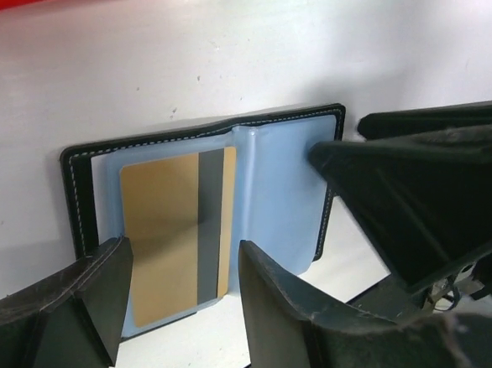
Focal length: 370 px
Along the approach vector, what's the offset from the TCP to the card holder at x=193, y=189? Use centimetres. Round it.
3 cm
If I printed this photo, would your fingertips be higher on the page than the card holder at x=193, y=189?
no
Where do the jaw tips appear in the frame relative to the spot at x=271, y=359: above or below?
above
